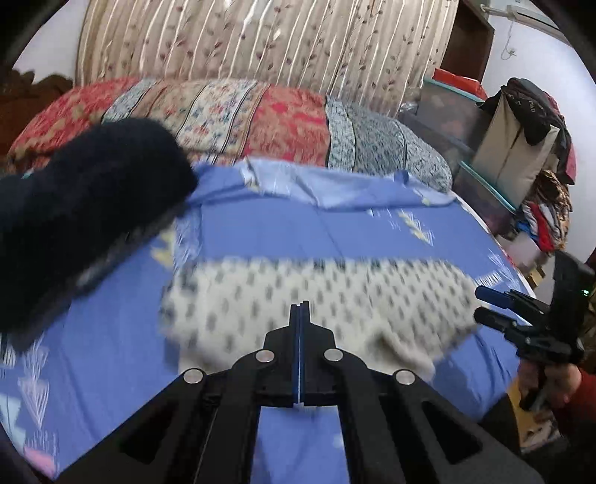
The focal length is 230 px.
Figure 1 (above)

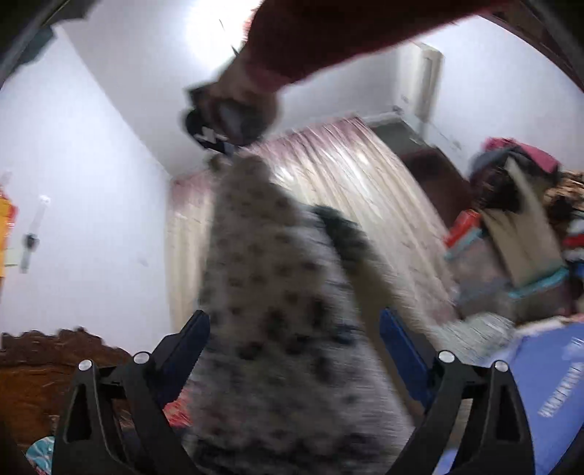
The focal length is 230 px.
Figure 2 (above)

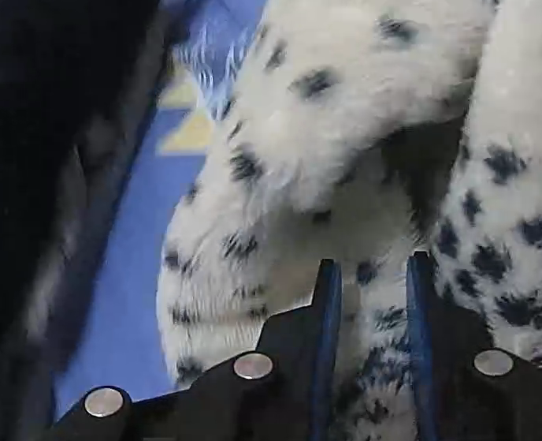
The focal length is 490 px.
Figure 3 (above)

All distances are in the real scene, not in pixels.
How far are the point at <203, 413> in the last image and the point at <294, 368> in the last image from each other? Approximately 21 millimetres.
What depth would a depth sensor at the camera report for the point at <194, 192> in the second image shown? Approximately 2191 millimetres.
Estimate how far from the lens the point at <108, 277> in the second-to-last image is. That's 1048 millimetres.
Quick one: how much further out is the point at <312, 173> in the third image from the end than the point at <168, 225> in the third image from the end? 184 millimetres, approximately.
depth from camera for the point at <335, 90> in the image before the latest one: Around 1929 millimetres.
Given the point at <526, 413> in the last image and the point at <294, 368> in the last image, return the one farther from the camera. Looks like the point at <294, 368> in the last image.
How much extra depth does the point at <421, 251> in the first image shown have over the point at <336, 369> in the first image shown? Around 433 millimetres, I think.
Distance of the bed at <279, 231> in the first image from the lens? 451 millimetres.
